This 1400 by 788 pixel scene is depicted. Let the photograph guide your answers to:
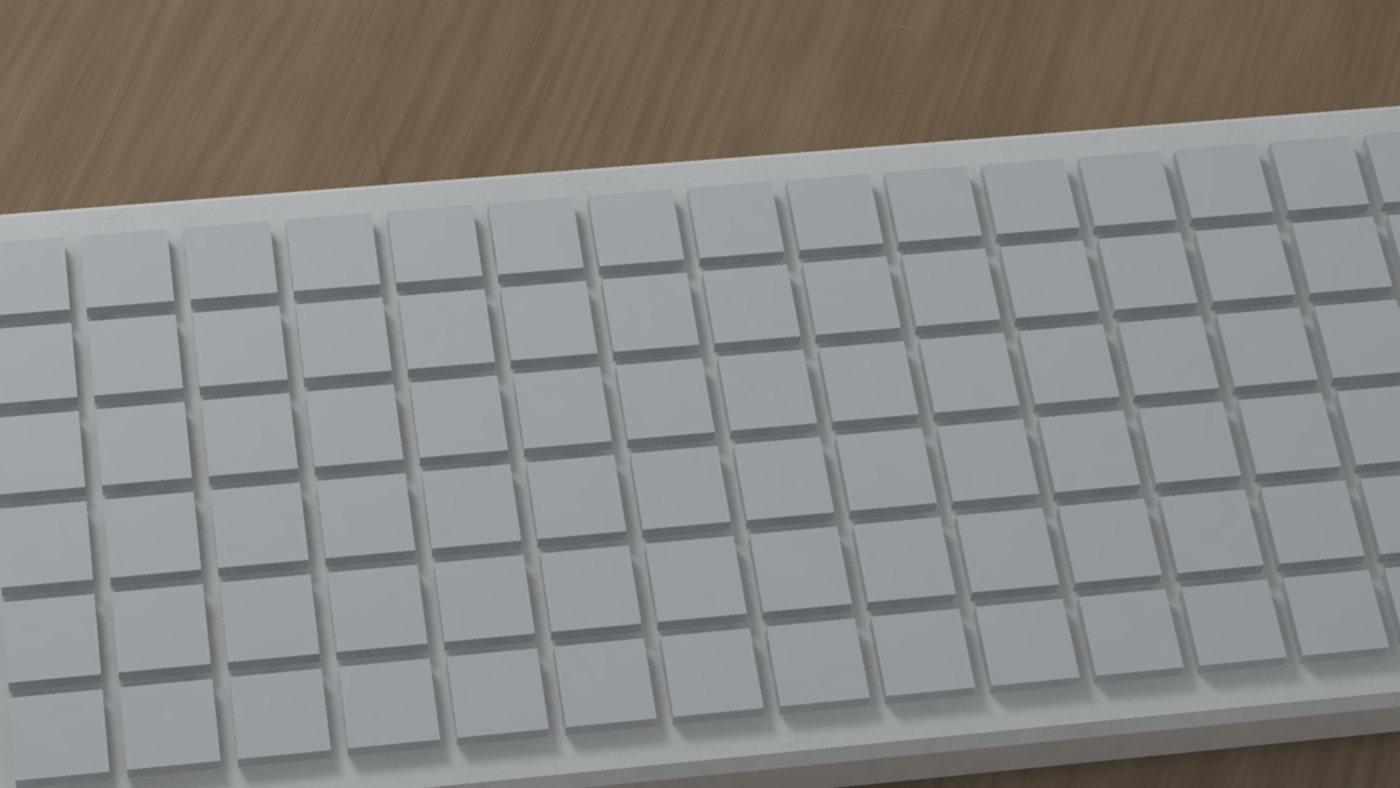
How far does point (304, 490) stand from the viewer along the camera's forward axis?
0.756 meters

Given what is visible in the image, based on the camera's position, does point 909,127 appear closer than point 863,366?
No

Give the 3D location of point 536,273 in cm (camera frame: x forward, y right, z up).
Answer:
(78.2, -3.0, 2.2)

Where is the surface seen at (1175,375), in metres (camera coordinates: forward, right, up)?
(0.781, 0.088, 0.003)

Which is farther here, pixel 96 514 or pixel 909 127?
pixel 909 127

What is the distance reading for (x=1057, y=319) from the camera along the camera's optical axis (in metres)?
0.787

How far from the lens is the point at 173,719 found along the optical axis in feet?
2.384

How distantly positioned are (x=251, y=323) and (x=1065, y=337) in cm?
15.1

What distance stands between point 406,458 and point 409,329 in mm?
26

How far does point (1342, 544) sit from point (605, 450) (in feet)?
0.443

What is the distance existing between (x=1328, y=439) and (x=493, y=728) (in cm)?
16.6

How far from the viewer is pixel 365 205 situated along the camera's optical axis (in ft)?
2.592

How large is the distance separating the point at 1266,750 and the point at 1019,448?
0.232 feet

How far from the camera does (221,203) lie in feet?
2.585

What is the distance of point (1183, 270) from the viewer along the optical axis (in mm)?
793

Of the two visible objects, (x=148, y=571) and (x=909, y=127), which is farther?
(x=909, y=127)

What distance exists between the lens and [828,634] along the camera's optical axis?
0.746 metres

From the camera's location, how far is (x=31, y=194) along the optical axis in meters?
0.802

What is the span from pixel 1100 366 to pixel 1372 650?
74mm

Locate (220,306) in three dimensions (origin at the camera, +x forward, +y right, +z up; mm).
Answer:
(776, -88, 16)

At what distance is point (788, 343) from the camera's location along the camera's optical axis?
2.560ft
